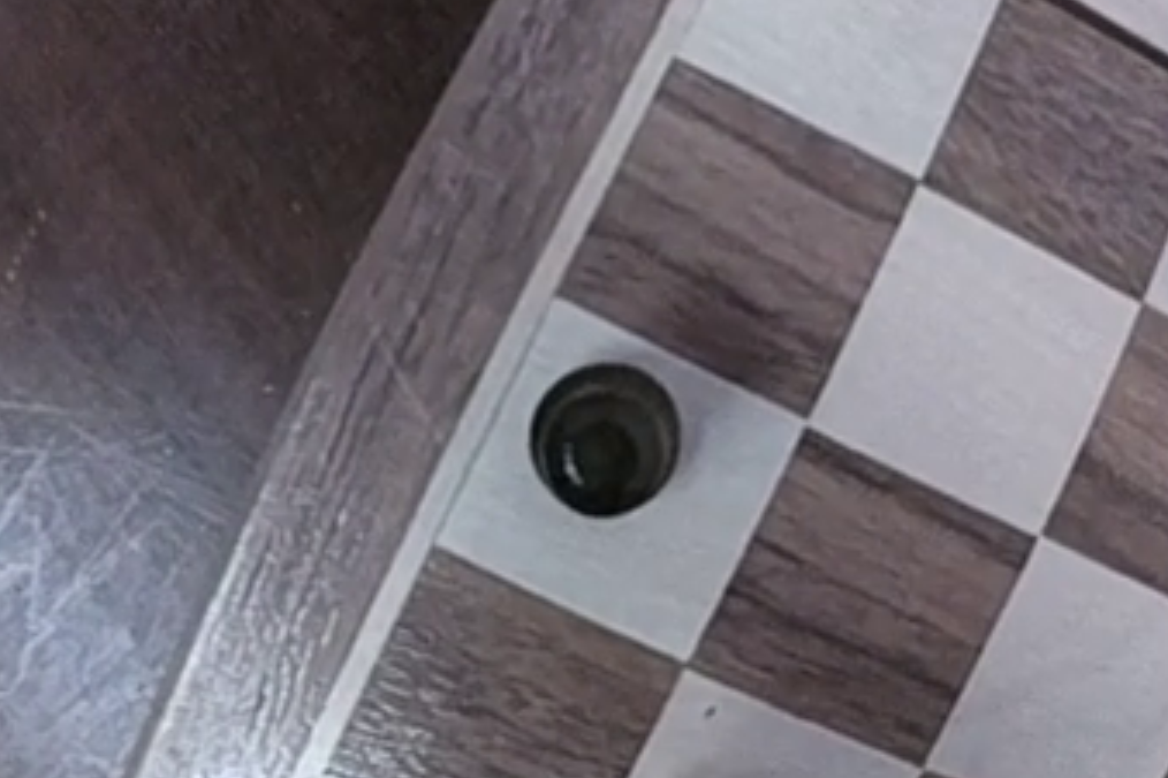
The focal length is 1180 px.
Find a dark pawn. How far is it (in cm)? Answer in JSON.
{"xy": [609, 440], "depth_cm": 11.4}
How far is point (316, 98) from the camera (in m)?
0.150
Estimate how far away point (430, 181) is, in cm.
12.5
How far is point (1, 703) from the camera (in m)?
0.141
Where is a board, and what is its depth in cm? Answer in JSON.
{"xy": [1128, 254], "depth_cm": 13.1}
